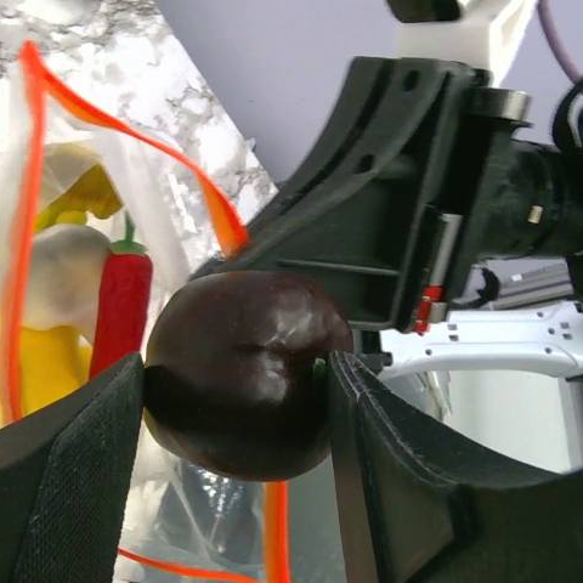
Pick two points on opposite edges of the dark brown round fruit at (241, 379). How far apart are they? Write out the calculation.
True size ≈ 5.5 cm
Endpoints: (220, 473), (267, 272)
Apparent size = √((267 − 220)² + (473 − 272)²) = 206 px
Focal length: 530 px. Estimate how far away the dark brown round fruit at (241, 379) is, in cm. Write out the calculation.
Depth = focal length × true size ÷ apparent size = 530 × 5.5 ÷ 206 = 14.2 cm
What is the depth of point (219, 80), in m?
0.684
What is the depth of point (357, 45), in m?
0.614
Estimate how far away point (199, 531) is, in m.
0.448
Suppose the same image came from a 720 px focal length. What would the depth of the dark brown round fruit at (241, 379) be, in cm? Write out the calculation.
Depth = focal length × true size ÷ apparent size = 720 × 5.5 ÷ 206 = 19.2 cm
